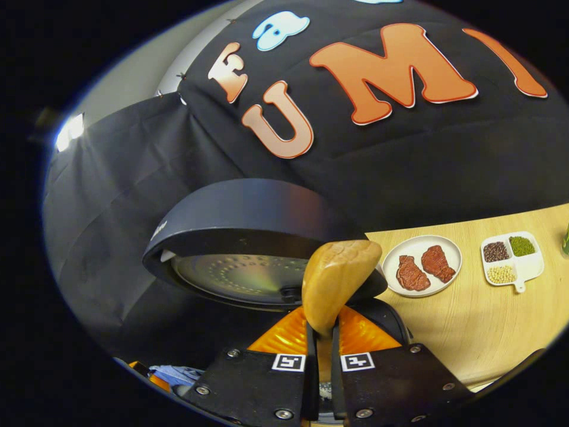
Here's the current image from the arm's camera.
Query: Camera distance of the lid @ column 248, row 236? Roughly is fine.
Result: I'd say 8 centimeters.
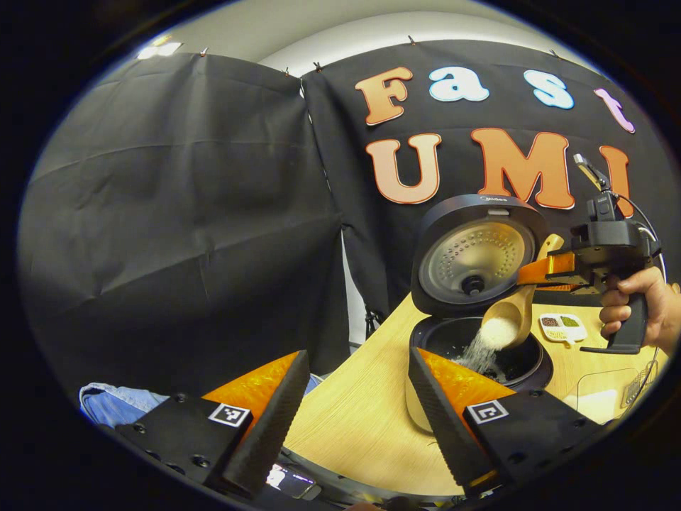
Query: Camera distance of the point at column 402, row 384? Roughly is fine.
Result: I'd say 42 centimeters.
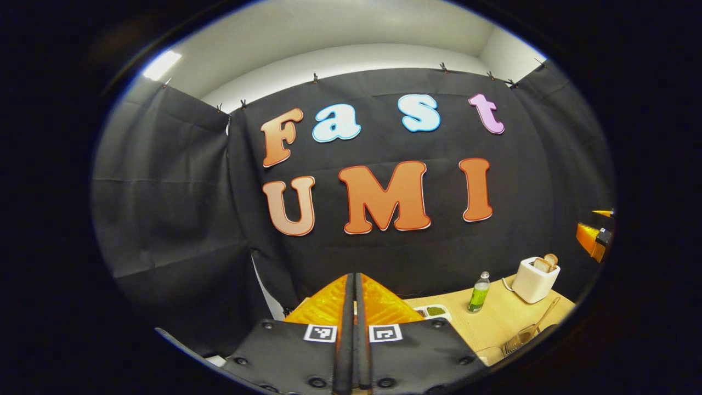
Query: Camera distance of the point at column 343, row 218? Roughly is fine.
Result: I'd say 76 centimeters.
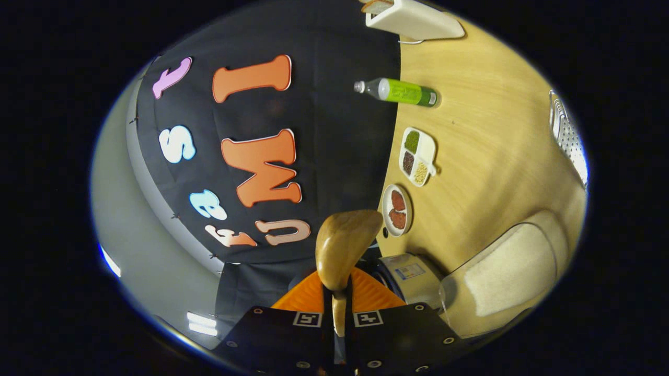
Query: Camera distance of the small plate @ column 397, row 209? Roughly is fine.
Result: I'd say 60 centimeters.
